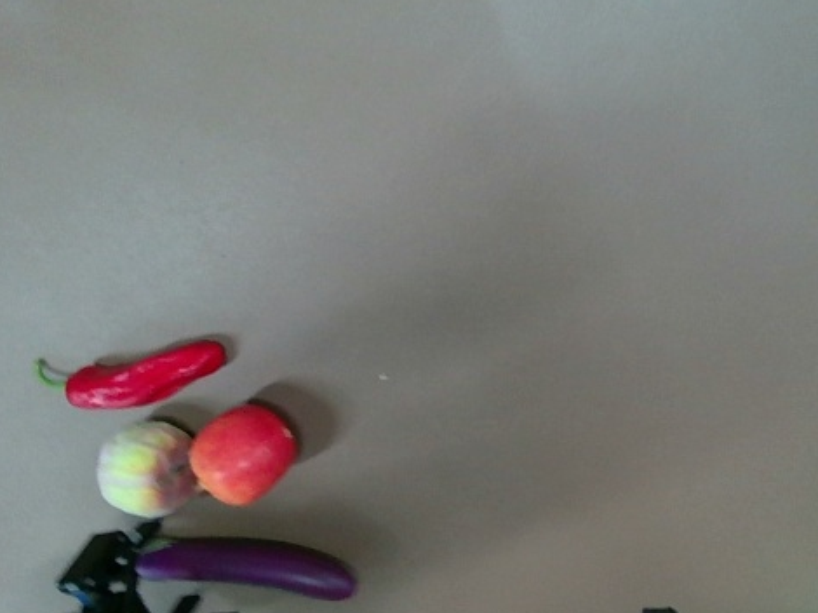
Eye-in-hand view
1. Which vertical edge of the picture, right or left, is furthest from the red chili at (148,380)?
Right.
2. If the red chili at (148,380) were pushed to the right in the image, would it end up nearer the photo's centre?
Yes.
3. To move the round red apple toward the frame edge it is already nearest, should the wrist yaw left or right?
Right.
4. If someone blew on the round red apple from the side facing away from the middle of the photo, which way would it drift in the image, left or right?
Right.
